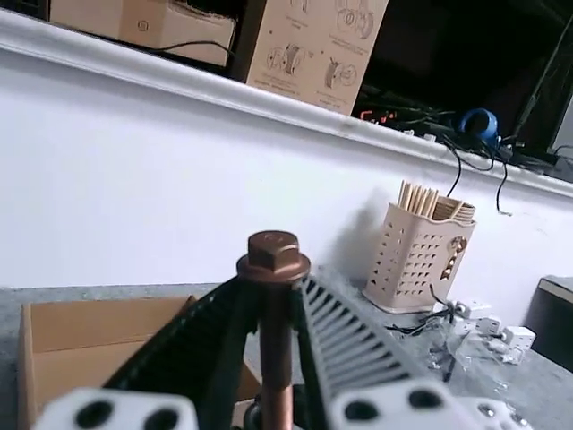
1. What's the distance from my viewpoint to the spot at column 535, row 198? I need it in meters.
0.901 meters
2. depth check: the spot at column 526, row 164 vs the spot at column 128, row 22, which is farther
the spot at column 526, row 164
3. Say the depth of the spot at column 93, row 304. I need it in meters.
0.356 meters
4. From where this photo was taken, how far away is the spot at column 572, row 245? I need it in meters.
1.077 meters
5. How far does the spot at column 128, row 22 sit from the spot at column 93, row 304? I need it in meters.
0.264 meters
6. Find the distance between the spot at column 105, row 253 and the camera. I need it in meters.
0.472 meters
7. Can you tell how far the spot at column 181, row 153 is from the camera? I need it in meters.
0.476 meters
